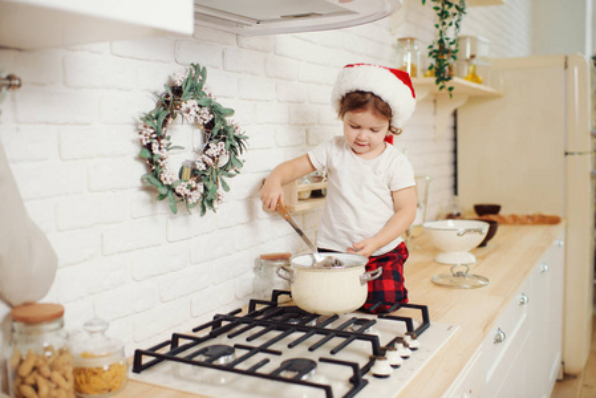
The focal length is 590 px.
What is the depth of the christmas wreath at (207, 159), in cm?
141.7
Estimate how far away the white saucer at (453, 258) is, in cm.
223.2
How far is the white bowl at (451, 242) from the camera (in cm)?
220.1
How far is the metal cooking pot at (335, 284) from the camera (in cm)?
139.8
